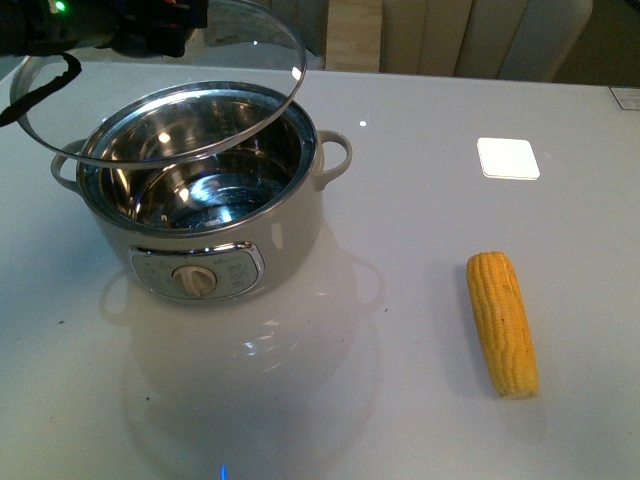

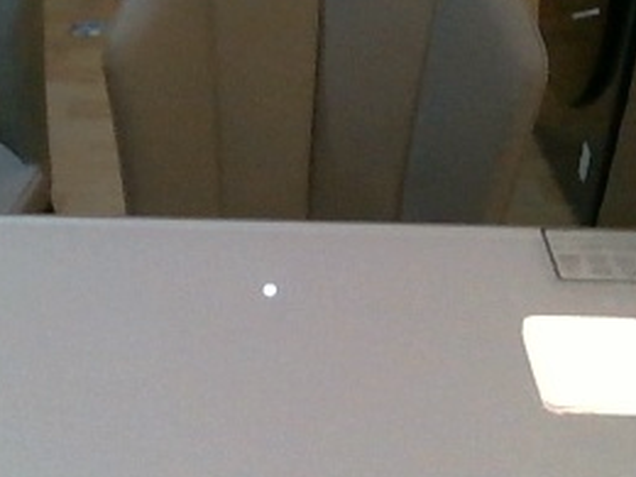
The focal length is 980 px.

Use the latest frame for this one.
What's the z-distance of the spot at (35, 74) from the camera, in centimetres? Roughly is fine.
136
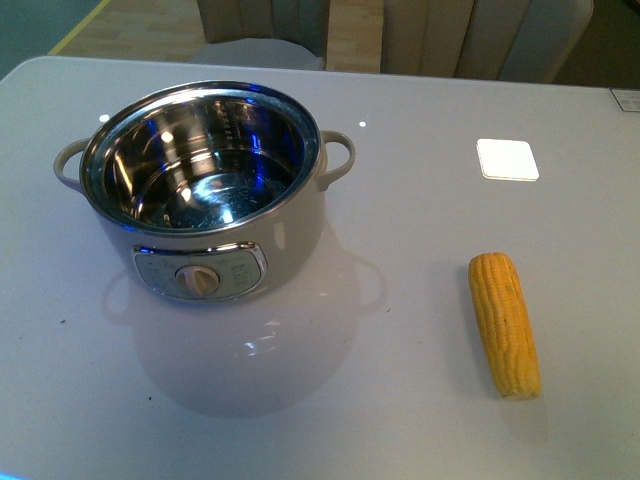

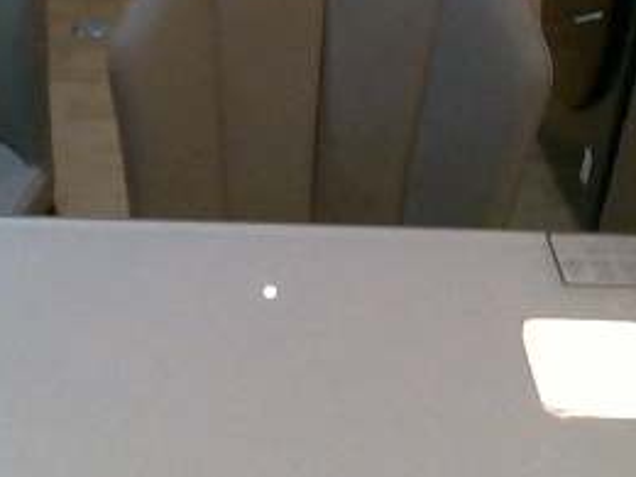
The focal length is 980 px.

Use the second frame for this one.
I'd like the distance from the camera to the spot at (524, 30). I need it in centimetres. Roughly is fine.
101
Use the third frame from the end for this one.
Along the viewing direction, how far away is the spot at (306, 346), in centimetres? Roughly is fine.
70
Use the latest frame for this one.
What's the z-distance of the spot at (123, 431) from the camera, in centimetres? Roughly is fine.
61
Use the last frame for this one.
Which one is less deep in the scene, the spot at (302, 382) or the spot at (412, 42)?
spot at (302, 382)
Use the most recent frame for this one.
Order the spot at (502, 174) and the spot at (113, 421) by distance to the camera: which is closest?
spot at (113, 421)
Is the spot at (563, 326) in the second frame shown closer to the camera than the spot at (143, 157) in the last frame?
Yes
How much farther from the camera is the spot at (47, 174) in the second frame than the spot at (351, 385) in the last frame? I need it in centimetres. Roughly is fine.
85
